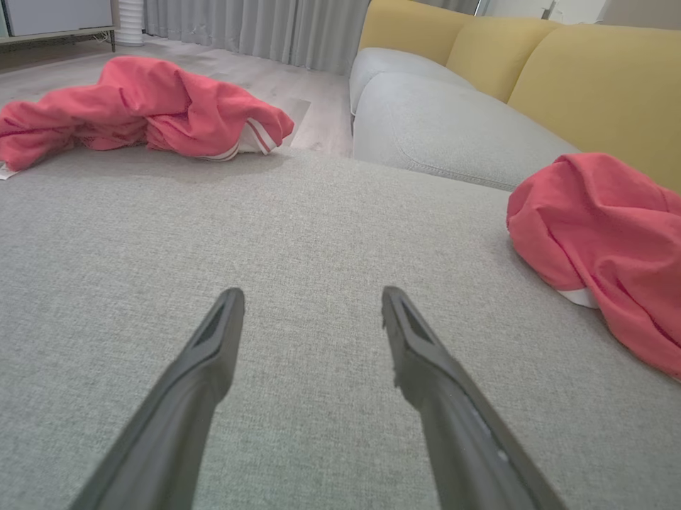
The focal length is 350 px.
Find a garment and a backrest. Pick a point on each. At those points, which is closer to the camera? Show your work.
Garment: pixel (158, 105), depth ≈ 29.7 cm
Backrest: pixel (647, 94), depth ≈ 77.5 cm
Comparison: 29.7 < 77.5
Closer: garment
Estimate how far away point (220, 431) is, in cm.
15.2
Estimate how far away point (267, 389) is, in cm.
16.8
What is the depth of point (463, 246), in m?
0.285
